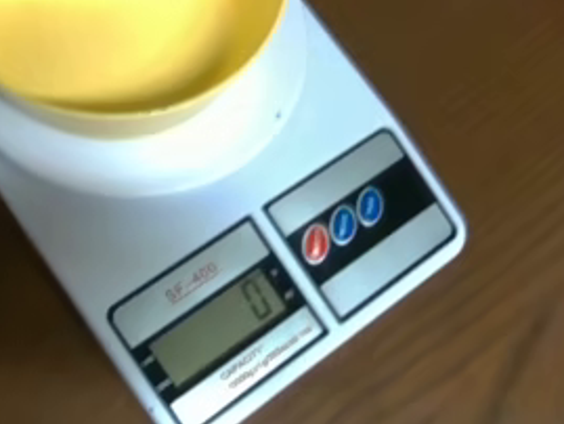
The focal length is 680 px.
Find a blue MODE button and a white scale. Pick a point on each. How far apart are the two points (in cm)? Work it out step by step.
Blue MODE button: pixel (372, 200), depth ≈ 27.9 cm
White scale: pixel (235, 231), depth ≈ 26.3 cm
Difference in the image plane ≈ 5.7 cm
Depth difference = 27.9 − 26.3 = 1.6 cm
Distance = √(difference in the image plane² + depth difference²) = √(5.7² + 1.6²) = 5.9 cm
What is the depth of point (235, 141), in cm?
26.1
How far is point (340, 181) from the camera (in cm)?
27.8
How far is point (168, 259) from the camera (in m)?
0.26
